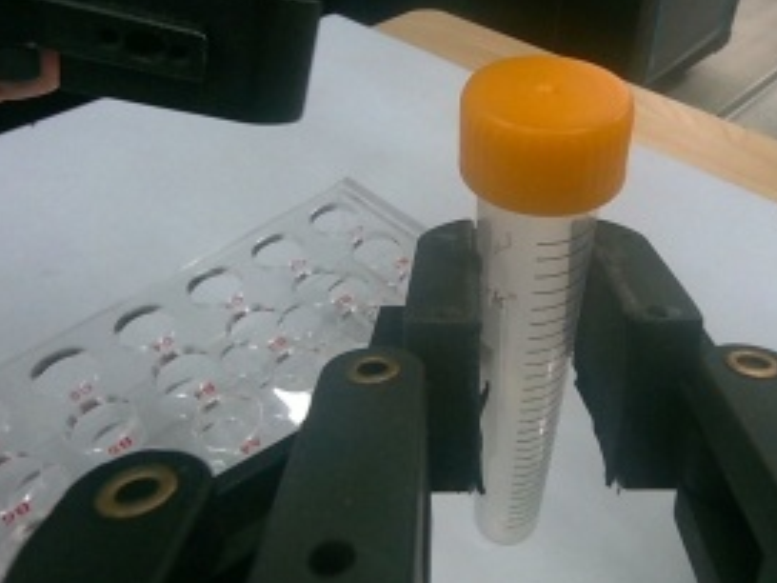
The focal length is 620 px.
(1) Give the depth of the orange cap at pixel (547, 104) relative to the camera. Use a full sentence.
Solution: The orange cap at pixel (547, 104) lies at roughly 6.8 centimetres from the camera.
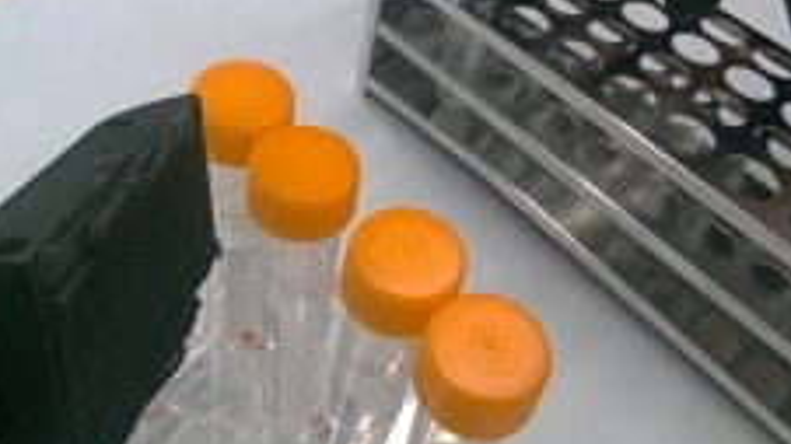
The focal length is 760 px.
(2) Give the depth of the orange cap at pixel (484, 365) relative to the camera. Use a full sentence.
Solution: The orange cap at pixel (484, 365) lies at roughly 11.7 centimetres from the camera.
